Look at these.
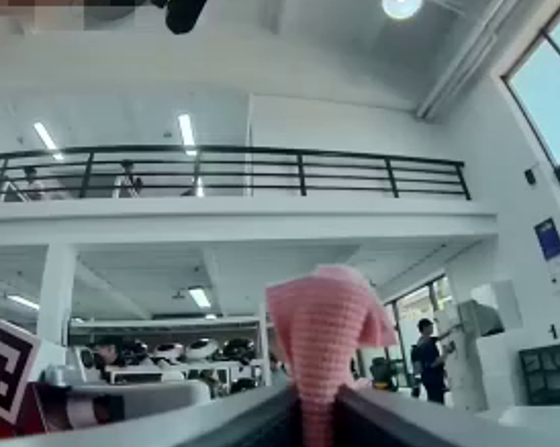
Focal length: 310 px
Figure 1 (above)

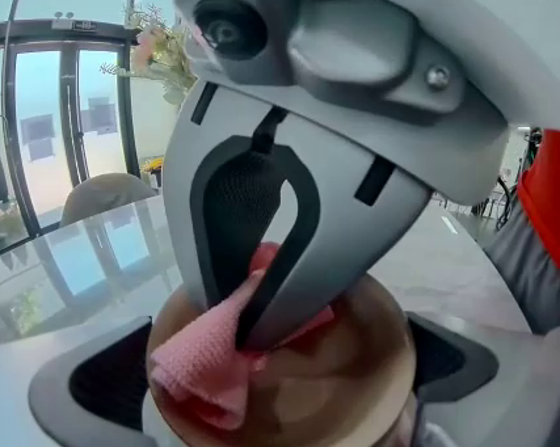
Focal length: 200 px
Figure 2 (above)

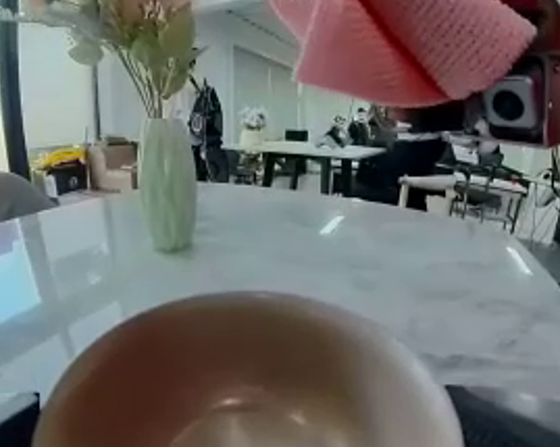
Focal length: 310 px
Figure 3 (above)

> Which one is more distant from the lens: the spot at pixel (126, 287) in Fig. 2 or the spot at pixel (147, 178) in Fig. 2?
the spot at pixel (147, 178) in Fig. 2
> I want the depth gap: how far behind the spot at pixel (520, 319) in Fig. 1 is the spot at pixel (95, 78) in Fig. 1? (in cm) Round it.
198 cm behind.
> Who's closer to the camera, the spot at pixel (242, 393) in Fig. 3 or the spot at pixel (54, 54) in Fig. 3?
The spot at pixel (242, 393) in Fig. 3, I think.
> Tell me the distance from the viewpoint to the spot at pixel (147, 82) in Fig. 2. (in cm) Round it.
Looks like 228 cm.
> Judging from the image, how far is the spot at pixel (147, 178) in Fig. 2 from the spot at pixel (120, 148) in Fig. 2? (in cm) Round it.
They're about 60 cm apart.
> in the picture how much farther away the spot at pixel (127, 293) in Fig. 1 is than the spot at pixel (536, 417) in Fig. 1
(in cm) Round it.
458 cm behind.
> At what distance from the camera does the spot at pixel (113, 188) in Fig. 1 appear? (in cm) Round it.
About 346 cm.
